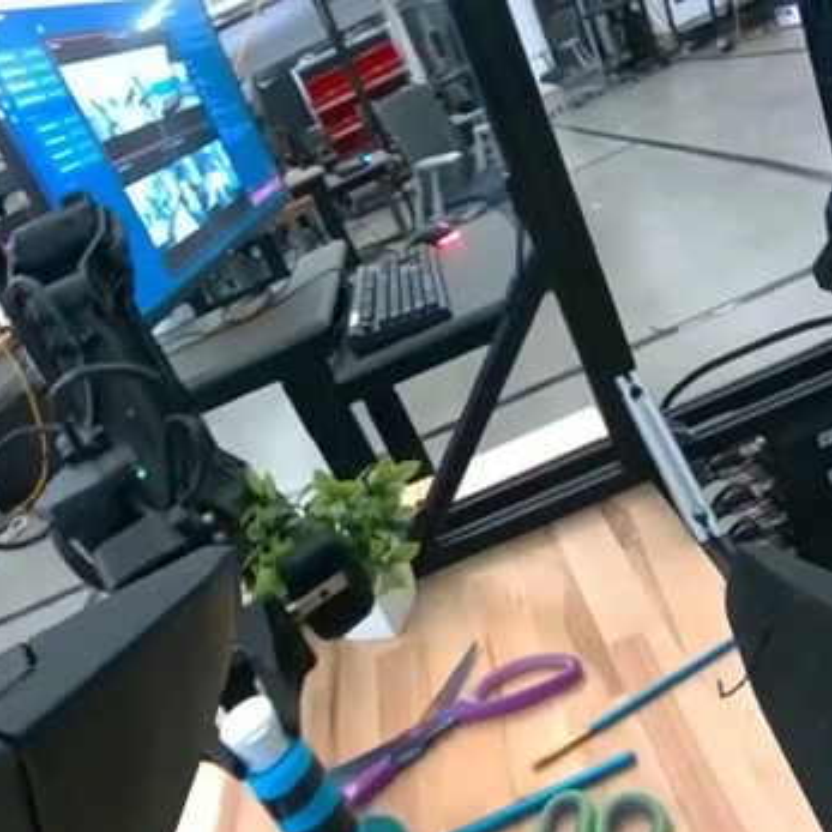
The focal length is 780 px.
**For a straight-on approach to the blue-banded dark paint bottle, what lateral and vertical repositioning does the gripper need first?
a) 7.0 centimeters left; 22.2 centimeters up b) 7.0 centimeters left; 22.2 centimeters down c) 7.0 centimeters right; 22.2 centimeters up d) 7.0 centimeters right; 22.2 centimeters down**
b)

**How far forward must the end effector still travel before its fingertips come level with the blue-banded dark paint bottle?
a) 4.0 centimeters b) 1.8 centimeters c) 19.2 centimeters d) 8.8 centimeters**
c)

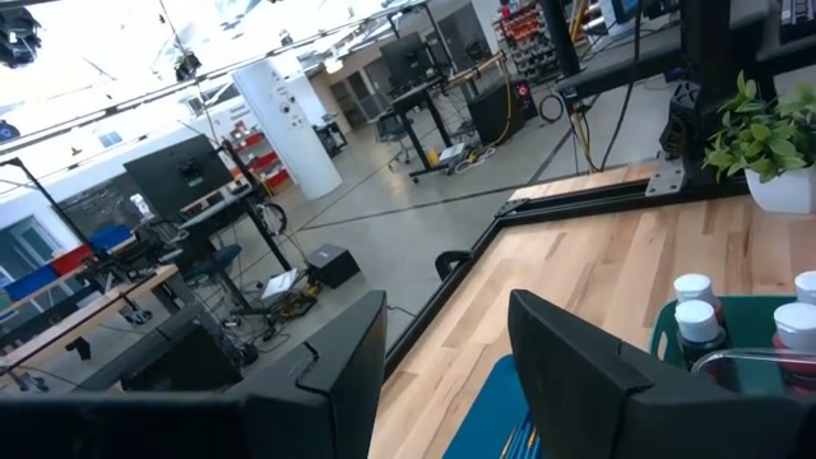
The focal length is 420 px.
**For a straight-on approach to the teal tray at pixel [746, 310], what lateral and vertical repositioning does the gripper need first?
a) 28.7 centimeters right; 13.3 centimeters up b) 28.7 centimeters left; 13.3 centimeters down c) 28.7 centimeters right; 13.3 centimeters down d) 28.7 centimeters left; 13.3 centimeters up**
c)

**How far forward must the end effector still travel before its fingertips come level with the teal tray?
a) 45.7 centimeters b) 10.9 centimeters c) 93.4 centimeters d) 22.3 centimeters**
d)

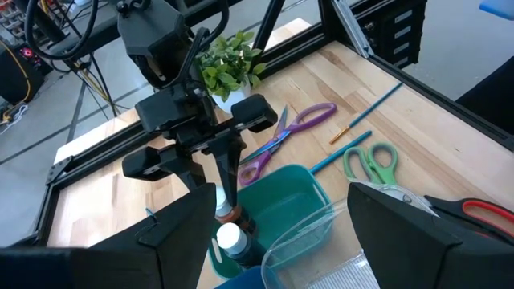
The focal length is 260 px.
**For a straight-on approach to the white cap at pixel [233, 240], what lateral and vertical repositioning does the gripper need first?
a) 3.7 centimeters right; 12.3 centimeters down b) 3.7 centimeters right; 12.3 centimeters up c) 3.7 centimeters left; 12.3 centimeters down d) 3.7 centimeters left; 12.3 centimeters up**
c)

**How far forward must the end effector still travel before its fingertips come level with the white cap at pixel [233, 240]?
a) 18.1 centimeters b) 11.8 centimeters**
b)

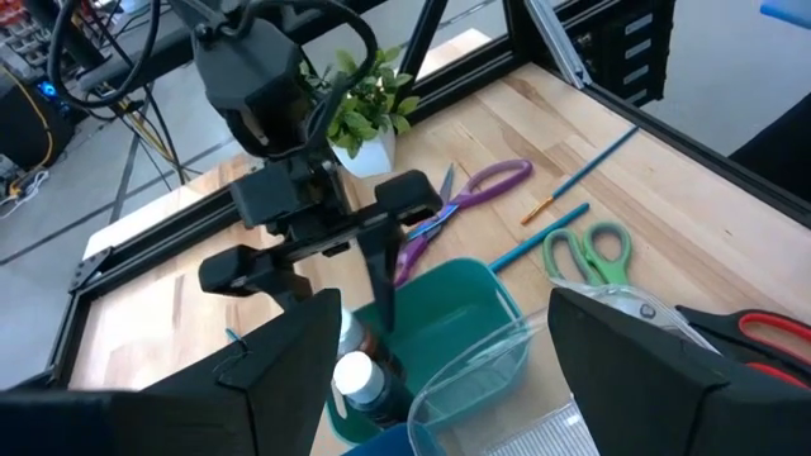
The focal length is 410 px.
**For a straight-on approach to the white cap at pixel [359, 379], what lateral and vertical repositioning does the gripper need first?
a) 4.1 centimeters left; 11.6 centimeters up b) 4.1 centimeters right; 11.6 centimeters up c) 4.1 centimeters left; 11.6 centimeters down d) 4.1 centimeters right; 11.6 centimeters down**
c)

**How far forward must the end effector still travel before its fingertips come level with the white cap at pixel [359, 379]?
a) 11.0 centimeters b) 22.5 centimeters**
a)

